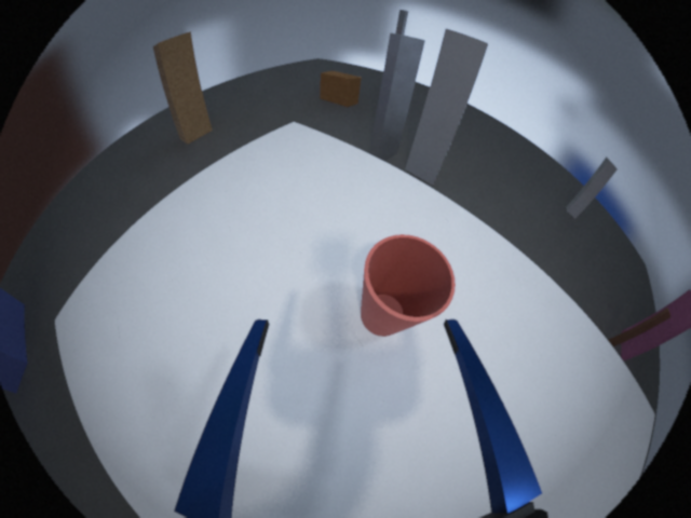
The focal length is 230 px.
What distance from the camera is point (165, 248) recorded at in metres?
0.26

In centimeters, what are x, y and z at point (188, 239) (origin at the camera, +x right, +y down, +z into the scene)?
(-22.5, -2.9, 27.3)

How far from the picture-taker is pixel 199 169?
1.46 meters

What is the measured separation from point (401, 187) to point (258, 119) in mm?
2281

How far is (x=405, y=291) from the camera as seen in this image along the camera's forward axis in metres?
0.23

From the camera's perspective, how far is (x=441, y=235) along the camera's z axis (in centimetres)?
30.9

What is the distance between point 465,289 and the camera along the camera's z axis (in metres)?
0.27

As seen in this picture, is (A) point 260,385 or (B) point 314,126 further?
(B) point 314,126

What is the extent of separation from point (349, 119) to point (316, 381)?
2.35m

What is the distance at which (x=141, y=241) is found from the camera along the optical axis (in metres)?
0.26

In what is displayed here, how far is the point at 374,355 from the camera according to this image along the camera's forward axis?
21.9cm

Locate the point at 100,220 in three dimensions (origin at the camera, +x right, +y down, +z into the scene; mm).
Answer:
(-2142, -336, 1145)

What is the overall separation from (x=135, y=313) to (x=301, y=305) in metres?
0.24

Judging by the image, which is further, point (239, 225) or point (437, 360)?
point (239, 225)

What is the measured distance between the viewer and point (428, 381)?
0.21 m

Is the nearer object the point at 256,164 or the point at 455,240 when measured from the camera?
the point at 455,240

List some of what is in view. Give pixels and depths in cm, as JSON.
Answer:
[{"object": "cup", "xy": [404, 284], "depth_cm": 22.4}]

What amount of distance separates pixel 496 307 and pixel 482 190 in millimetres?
1729
